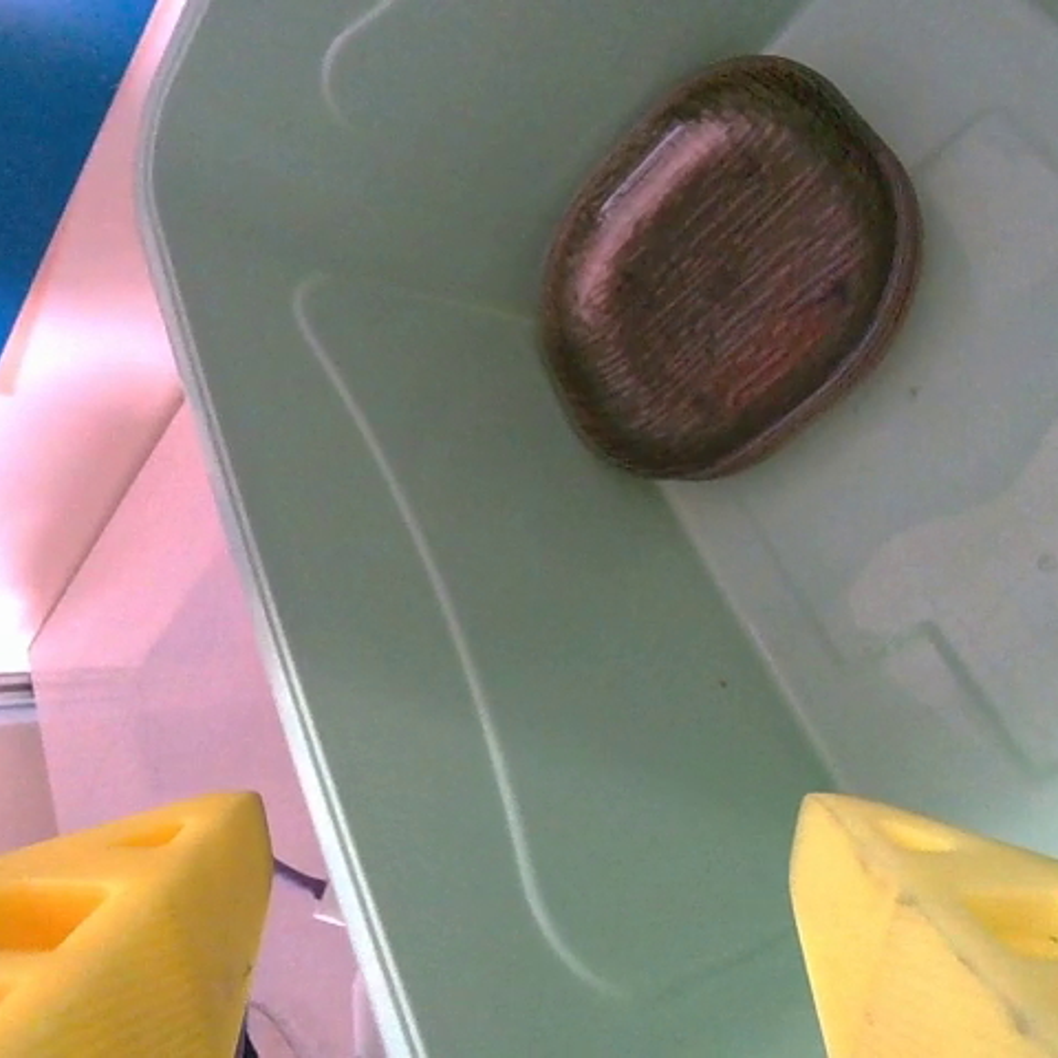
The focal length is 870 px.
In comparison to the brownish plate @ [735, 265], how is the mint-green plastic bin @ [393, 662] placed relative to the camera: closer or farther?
Closer.
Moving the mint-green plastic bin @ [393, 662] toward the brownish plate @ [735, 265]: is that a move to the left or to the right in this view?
Right.
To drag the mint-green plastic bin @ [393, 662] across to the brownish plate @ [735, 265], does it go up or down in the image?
Up.
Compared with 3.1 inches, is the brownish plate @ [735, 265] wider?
Yes.
